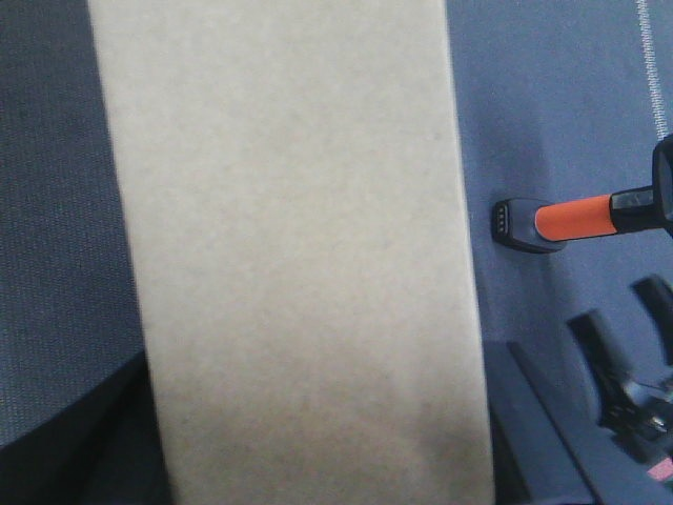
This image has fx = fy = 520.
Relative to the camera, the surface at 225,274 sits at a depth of 72 millimetres.
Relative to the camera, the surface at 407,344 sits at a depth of 72 millimetres.
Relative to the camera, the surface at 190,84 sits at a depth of 71 millimetres.
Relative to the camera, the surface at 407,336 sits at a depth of 73 millimetres.
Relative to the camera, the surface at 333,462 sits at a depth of 71 millimetres.
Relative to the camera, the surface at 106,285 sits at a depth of 289 millimetres.
